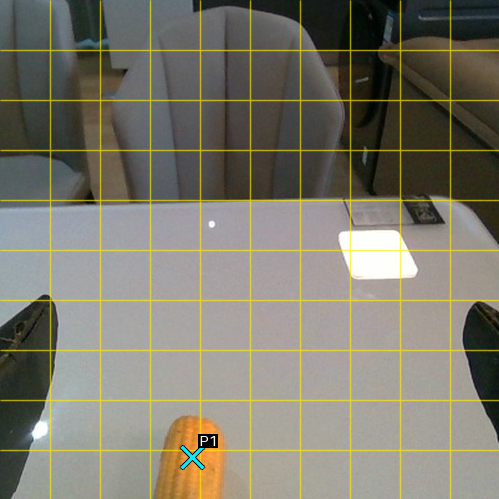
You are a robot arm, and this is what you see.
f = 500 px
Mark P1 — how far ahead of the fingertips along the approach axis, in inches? Mark P1: 5.9 inches.
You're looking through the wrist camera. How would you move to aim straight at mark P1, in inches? Just 1.1 inches to the left and 10.9 inches down.
